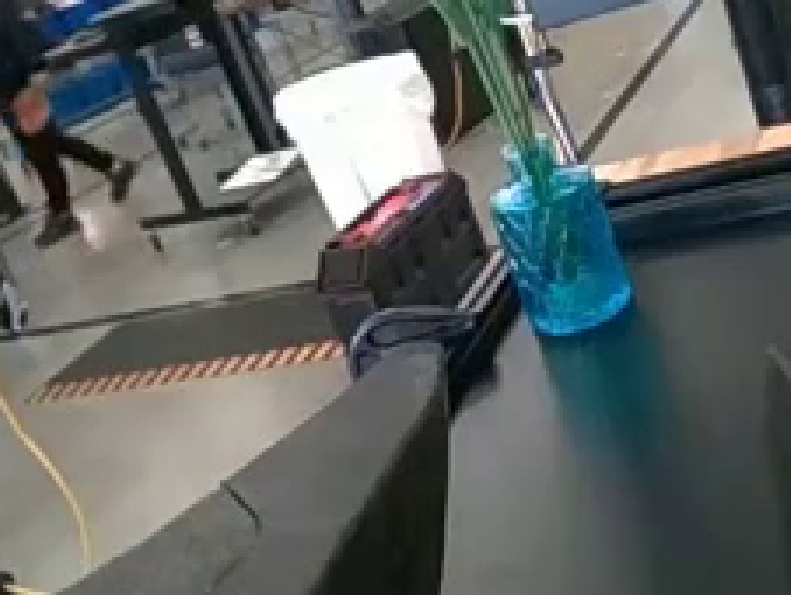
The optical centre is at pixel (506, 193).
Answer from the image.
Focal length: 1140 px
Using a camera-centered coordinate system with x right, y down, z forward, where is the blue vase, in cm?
(2.7, 2.1, 63.8)
